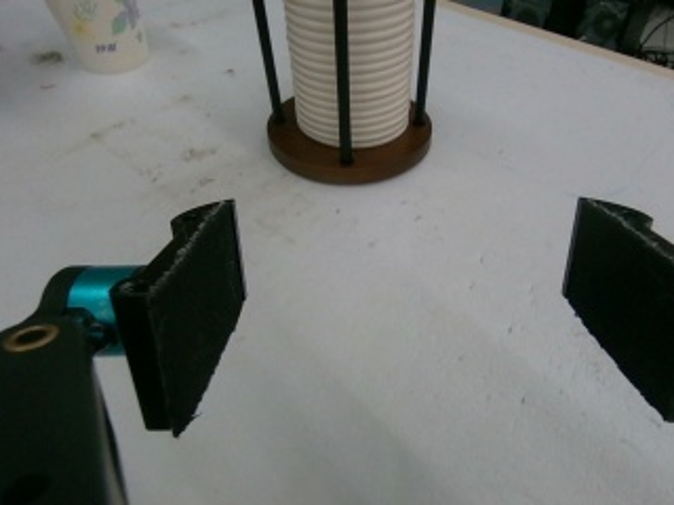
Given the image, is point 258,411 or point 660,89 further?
point 660,89

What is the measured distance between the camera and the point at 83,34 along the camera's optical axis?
1.183ft

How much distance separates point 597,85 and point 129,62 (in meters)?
0.376

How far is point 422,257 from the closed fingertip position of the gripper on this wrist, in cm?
12.0

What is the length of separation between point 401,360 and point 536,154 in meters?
0.178

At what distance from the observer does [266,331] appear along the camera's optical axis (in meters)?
0.202

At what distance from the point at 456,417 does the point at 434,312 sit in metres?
0.049

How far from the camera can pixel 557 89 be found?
1.138 ft

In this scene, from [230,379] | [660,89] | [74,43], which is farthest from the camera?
[74,43]

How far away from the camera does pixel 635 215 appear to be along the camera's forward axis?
8.9 centimetres

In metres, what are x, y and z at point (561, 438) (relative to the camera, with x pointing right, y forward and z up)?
(0.083, 0.163, -0.069)

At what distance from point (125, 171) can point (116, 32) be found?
14.9 cm

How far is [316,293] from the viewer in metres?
0.216

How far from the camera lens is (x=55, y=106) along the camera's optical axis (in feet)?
1.129

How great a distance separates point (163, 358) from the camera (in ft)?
0.247

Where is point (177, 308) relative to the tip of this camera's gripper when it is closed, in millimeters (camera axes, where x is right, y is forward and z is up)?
(-44, -31, -3)

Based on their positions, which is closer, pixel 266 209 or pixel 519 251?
pixel 519 251

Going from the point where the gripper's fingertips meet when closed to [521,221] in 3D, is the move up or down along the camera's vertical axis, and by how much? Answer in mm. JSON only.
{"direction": "up", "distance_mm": 23}

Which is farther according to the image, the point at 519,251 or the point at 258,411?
the point at 519,251

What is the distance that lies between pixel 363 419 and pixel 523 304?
0.303ft

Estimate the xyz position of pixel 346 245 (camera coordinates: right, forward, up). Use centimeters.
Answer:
(0.5, 23.7, 0.4)

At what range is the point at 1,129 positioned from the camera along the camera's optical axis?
325mm

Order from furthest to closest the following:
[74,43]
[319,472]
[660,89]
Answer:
[74,43] > [660,89] > [319,472]

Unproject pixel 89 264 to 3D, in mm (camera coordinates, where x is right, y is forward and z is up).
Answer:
(-121, 234, -6)

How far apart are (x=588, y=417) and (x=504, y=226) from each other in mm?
108

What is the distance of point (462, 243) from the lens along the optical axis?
23.5 cm

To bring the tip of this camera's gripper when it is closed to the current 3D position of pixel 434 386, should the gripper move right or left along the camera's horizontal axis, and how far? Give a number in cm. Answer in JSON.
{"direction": "right", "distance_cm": 2.3}
